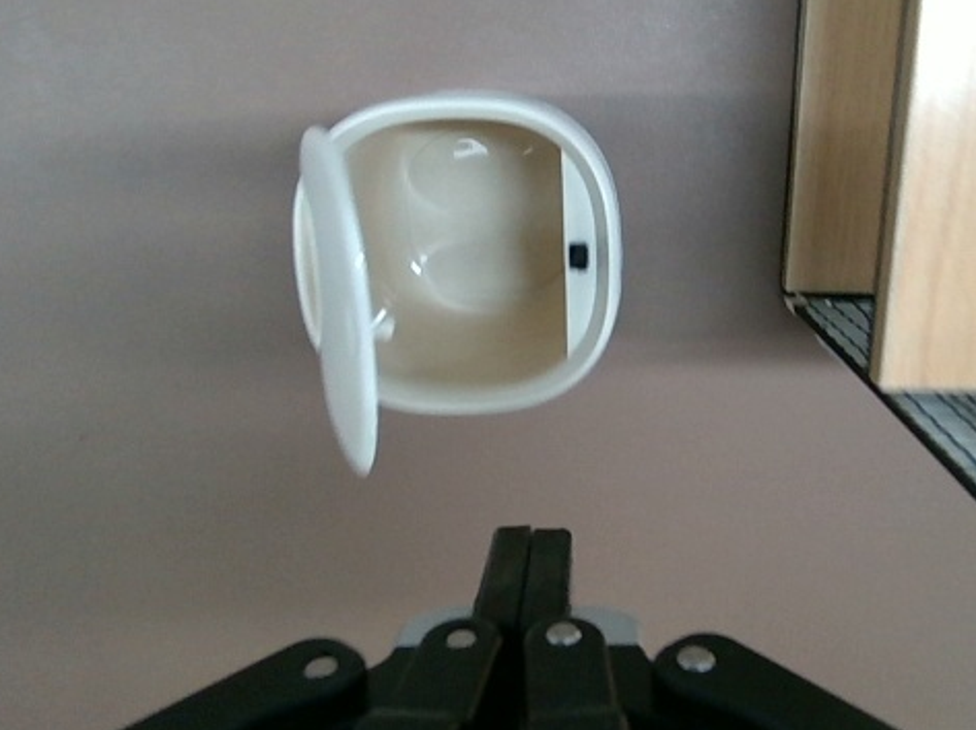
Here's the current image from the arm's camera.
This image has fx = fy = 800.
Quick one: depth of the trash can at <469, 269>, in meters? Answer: 0.460 m.
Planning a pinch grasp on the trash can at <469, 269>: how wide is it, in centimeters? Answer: 13.5 cm.
